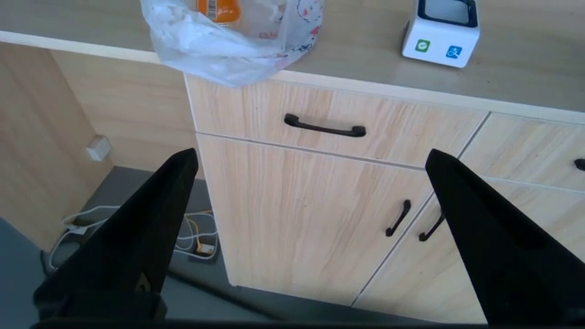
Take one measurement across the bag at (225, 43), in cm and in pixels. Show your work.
Actual size ≈ 21.0 cm
Endpoints: (153, 43), (314, 43)
Apparent size = 314 - 153 = 161 px
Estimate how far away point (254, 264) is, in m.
0.907
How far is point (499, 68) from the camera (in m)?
0.458
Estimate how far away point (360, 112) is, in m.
0.446
